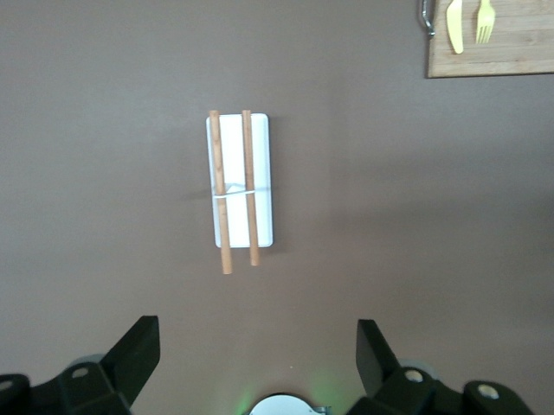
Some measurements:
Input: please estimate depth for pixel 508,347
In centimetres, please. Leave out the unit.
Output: 67.9
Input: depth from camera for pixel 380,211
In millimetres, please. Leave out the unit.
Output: 620
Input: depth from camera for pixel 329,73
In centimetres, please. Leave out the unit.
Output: 56.9
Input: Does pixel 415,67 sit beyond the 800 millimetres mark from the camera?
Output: No
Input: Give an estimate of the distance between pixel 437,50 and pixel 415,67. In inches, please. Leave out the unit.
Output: 1.6
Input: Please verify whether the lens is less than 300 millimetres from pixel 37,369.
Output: No
